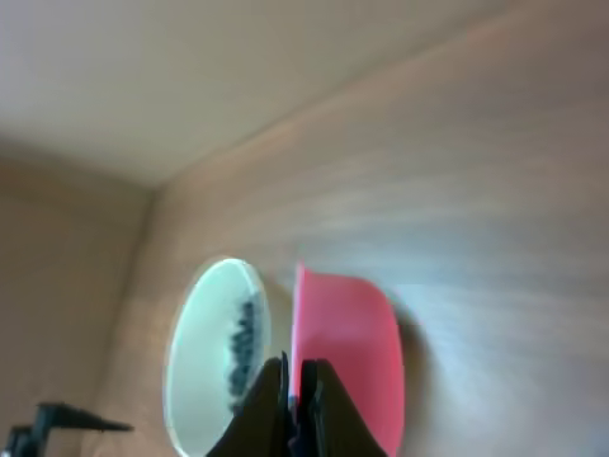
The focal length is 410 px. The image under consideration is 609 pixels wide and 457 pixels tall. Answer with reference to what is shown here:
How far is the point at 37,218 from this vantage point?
2.979 feet

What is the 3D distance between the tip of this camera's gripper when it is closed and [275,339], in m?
0.21

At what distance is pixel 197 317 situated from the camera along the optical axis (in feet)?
1.37

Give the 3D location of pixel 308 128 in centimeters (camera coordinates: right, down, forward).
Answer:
(0.6, -12.8, 52.8)

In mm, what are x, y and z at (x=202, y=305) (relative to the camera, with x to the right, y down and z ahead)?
(-103, 78, 415)

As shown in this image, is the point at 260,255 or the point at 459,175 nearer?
the point at 459,175

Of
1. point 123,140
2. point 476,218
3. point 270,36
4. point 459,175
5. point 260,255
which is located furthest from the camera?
point 123,140

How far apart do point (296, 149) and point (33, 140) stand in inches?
26.21

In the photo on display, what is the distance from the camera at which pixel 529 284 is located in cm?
25.9

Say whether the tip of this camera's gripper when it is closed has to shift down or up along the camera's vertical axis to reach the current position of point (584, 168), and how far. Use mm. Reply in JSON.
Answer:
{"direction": "up", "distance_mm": 72}

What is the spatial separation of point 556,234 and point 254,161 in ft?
1.49

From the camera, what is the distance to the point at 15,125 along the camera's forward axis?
2.637ft

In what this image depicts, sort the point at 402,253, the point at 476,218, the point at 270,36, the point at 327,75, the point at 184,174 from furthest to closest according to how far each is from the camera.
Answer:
1. the point at 184,174
2. the point at 327,75
3. the point at 270,36
4. the point at 402,253
5. the point at 476,218

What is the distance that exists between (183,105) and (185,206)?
255 mm

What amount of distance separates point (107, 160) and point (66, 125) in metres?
0.16

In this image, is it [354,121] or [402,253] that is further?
[354,121]

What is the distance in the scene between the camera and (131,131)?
0.73 metres

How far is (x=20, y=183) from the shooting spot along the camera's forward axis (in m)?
0.90

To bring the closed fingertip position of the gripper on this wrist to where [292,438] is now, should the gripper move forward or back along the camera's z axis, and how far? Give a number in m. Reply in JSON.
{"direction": "back", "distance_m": 0.018}

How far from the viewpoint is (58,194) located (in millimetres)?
937

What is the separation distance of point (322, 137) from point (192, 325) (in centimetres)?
26.0

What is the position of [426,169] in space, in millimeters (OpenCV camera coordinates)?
(105, -50, 352)

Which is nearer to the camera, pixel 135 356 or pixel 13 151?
pixel 135 356

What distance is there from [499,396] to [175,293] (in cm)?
58.8

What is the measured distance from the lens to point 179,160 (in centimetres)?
82.8

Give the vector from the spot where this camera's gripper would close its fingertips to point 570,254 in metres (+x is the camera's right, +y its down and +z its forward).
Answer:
(0.160, -0.019, 0.151)

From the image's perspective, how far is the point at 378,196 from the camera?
15.36 inches
